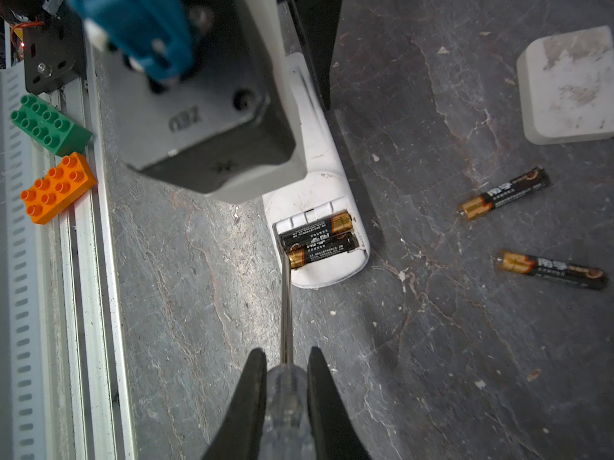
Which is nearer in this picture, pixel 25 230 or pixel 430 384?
pixel 430 384

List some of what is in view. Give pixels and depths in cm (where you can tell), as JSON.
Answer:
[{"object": "white battery cover", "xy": [570, 85], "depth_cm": 14.4}, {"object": "orange brick", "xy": [58, 187], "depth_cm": 21.0}, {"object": "green brick", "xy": [50, 129], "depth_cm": 21.1}, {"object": "screwdriver", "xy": [286, 311]}]

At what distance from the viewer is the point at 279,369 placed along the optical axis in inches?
3.40

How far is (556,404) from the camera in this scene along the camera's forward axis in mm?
144

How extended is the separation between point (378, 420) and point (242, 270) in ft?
0.392

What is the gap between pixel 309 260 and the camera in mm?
154

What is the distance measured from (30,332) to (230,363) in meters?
0.200

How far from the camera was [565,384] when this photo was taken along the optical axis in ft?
0.473

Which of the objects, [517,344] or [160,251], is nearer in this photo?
[517,344]

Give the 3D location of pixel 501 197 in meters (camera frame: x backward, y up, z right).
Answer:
(-0.147, 0.017, 0.103)

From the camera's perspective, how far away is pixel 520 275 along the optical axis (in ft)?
0.497

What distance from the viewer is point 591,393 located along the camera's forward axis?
142mm

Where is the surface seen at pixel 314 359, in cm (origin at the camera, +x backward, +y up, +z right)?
(-8.0, -3.7, 0.2)

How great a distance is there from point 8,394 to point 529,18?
18.88 inches

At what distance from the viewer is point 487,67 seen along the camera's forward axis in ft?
0.535

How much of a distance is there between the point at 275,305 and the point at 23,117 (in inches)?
11.11

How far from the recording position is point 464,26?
168 mm

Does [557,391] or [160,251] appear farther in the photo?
[160,251]
